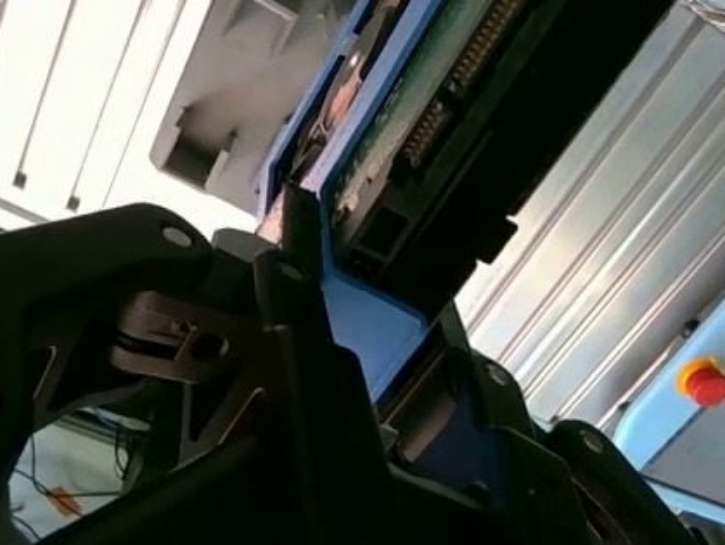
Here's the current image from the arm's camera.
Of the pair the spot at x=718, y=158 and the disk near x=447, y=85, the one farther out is the spot at x=718, y=158.
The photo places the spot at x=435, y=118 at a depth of 12.5 cm.
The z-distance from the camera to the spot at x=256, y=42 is 43.6 cm.
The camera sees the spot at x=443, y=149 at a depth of 12.5 cm.
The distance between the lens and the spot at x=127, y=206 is 10.7 cm.
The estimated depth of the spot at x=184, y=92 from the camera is 45.2 cm.
